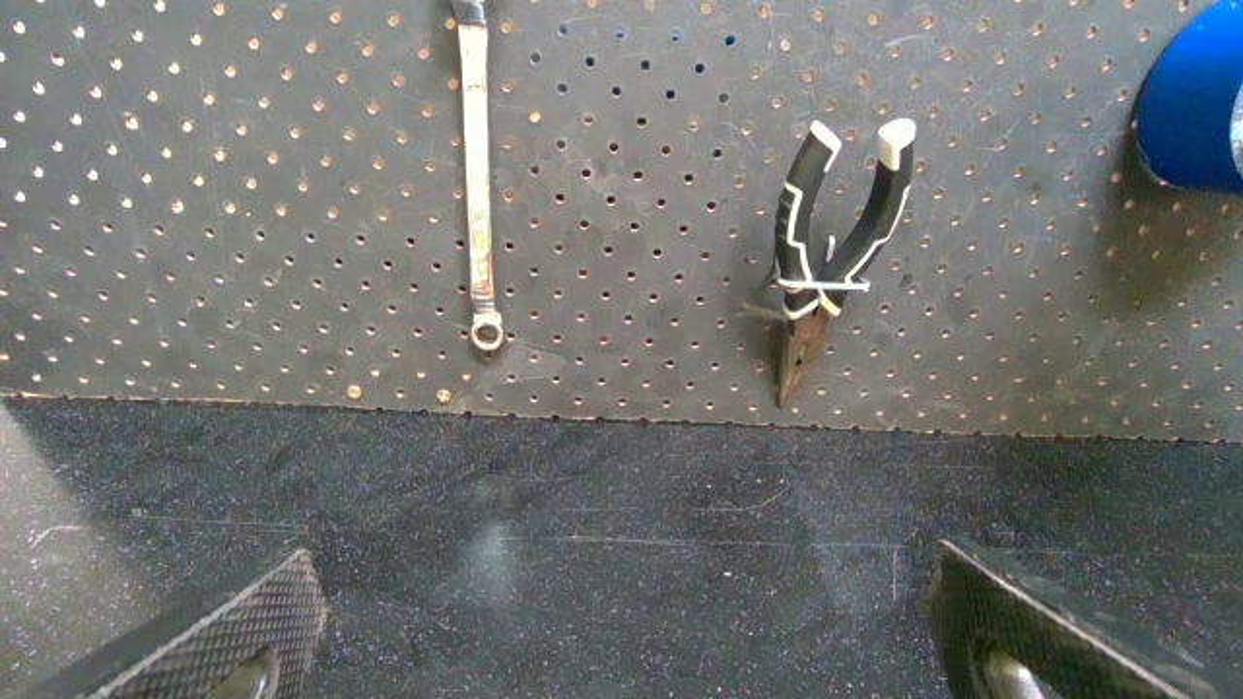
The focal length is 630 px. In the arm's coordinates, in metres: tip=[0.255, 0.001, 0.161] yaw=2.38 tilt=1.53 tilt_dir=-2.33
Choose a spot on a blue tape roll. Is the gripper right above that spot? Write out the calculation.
Blue tape roll: at (1189, 107)
Where the gripper would land: below the picture
Gap right in the picture ≈ 0.247 m
Gap up in the picture ≈ 0.258 m
Picture right, in the arm's axes = (cos(yaw), sin(yaw)) = (cos(2.38), sin(2.38)) = (-0.724, 0.690)
Picture up, in the arm's axes = (-sin(yaw), cos(yaw)) = (-0.690, -0.724)
Move = gap right × picture right + gap up × picture up = 0.247 × (-0.724, 0.690) + 0.258 × (-0.690, -0.724) = (-0.357, -0.016) m
Goal = tip + move = (0.255, 0.001) + (-0.357, -0.016) = (-0.102, -0.015) m
Distance to move = √((-0.357)² + (-0.016)²) = 0.357 m
Lined up (within 0.02 m)? 0.357 ≥ 0.02, so no
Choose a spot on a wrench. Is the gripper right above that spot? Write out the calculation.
Wrench: at (486, 292)
Where the gripper would land: below the picture
Gap right in the picture ≈ -0.080 m
Gap up in the picture ≈ 0.246 m
Picture right, in the arm's axes = (cos(yaw), sin(yaw)) = (cos(2.38), sin(2.38)) = (-0.724, 0.690)
Picture up, in the arm's axes = (-sin(yaw), cos(yaw)) = (-0.690, -0.724)
Move = gap right × picture right + gap up × picture up = -0.080 × (-0.724, 0.690) + 0.246 × (-0.690, -0.724) = (-0.112, -0.233) m
Goal = tip + move = (0.255, 0.001) + (-0.112, -0.233) = (0.143, -0.232) m
Distance to move = √((-0.112)² + (-0.233)²) = 0.259 m
Lined up (within 0.02 m)? 0.259 ≥ 0.02, so no
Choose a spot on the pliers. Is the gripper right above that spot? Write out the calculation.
Pliers: at (822, 263)
Where the gripper would land: below the picture
Gap right in the picture ≈ 0.100 m
Gap up in the picture ≈ 0.259 m
Picture right, in the arm's axes = (cos(yaw), sin(yaw)) = (cos(2.38), sin(2.38)) = (-0.724, 0.690)
Picture up, in the arm's axes = (-sin(yaw), cos(yaw)) = (-0.690, -0.724)
Move = gap right × picture right + gap up × picture up = 0.100 × (-0.724, 0.690) + 0.259 × (-0.690, -0.724) = (-0.251, -0.119) m
Goal = tip + move = (0.255, 0.001) + (-0.251, -0.119) = (0.004, -0.118) m
Distance to move = √((-0.251)² + (-0.119)²) = 0.278 m
Lined up (within 0.02 m)? 0.278 ≥ 0.02, so no
